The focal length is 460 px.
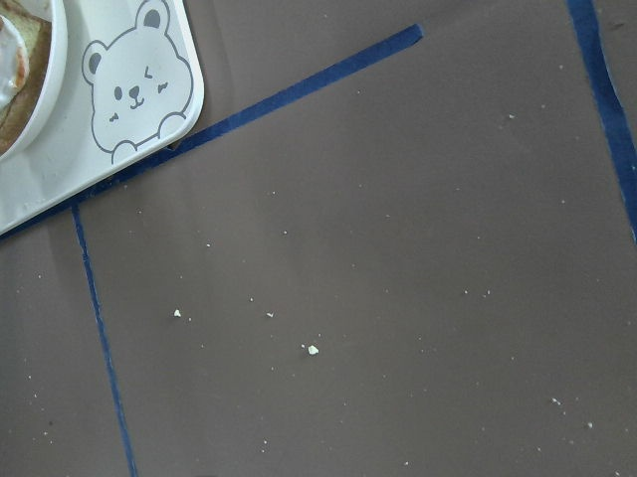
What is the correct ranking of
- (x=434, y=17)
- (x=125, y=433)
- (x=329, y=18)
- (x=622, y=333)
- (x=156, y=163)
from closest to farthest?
1. (x=622, y=333)
2. (x=434, y=17)
3. (x=329, y=18)
4. (x=156, y=163)
5. (x=125, y=433)

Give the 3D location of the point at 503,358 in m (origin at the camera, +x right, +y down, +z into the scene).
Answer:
(0.097, 0.064, 0.242)

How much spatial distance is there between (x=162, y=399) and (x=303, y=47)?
0.288m

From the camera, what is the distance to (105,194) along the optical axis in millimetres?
385

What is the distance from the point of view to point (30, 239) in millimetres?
444

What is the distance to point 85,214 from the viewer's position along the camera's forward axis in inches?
15.76

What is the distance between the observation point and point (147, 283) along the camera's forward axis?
36.9 centimetres

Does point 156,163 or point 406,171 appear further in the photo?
point 156,163

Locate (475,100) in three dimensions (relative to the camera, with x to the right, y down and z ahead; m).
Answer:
(0.081, -0.071, 0.239)

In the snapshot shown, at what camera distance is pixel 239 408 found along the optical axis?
1.091ft

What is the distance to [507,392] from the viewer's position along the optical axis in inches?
9.56

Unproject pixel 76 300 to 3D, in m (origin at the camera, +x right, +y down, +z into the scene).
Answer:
(-0.220, 0.058, 0.416)

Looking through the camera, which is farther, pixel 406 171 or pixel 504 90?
pixel 406 171

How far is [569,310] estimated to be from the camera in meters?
0.226

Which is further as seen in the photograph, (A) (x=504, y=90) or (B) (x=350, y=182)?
(B) (x=350, y=182)

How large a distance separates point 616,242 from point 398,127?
123 mm

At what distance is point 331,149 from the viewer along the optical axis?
0.281 metres

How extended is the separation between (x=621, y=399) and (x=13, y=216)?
1.670 ft

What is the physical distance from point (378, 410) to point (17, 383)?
1.323 feet

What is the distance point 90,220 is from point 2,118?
0.105 meters

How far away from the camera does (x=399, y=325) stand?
26.9 centimetres

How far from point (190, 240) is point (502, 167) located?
0.221m

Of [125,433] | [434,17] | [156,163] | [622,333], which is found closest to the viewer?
[622,333]
